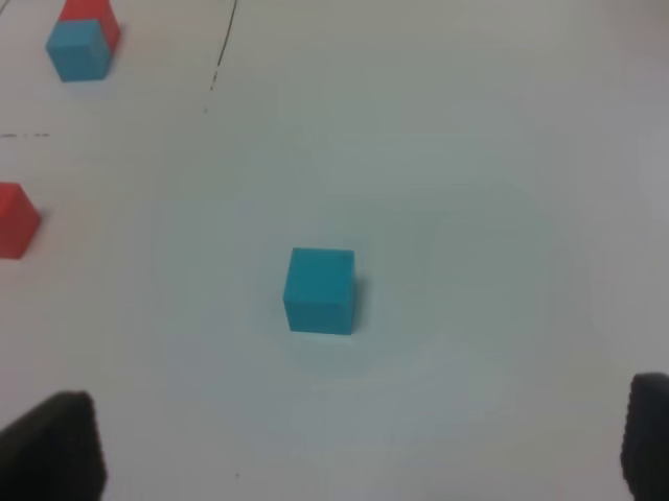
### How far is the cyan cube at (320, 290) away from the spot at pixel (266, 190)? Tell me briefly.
Between the cyan cube at (320, 290) and the spot at pixel (266, 190), the distance is 14cm.

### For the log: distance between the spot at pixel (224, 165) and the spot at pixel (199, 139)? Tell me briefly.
Between the spot at pixel (224, 165) and the spot at pixel (199, 139), the distance is 4cm.

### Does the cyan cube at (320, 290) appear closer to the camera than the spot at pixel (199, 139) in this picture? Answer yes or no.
yes

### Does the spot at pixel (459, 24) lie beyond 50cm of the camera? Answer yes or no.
yes

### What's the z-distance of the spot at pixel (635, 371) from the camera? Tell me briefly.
The camera is separated from the spot at pixel (635, 371) by 39cm.

